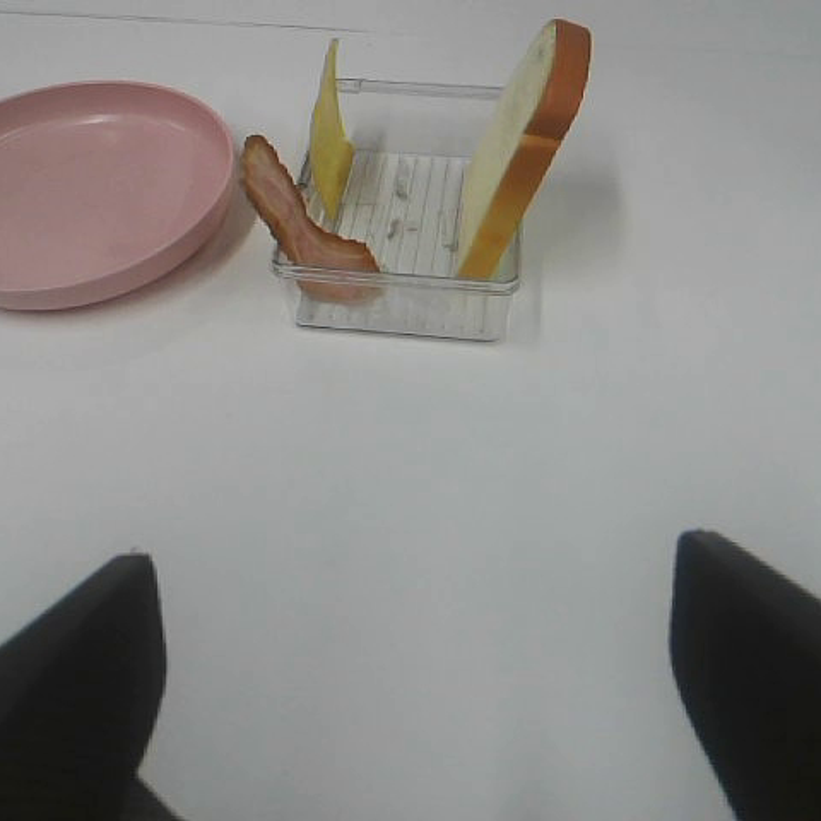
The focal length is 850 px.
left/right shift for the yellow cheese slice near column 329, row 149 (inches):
1.5 left
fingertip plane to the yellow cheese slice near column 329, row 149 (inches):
17.6
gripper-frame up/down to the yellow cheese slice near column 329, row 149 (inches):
0.6 up
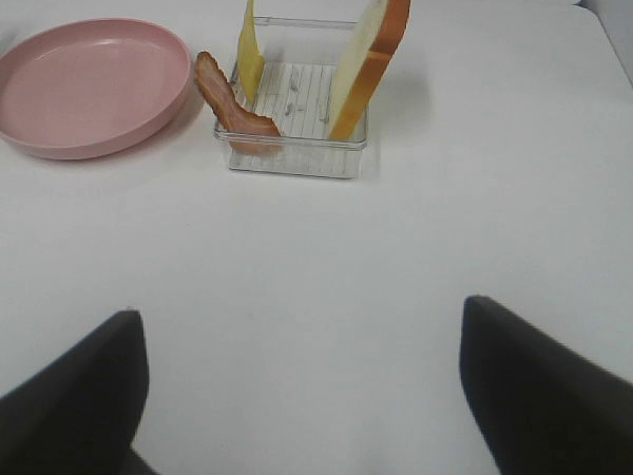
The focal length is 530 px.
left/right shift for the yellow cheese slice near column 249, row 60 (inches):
1.5 left
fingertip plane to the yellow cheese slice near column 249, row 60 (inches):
17.6
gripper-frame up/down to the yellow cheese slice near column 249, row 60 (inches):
0.6 up
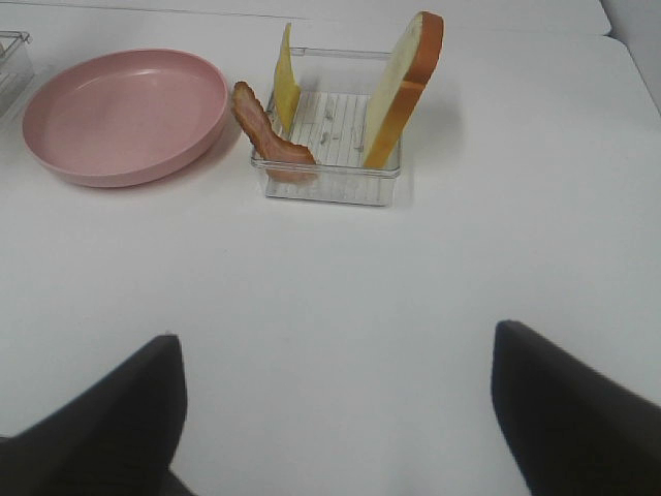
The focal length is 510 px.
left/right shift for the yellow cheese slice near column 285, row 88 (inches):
1.5 left
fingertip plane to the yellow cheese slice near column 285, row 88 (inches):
17.6
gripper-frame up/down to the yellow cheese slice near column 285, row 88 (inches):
0.7 up
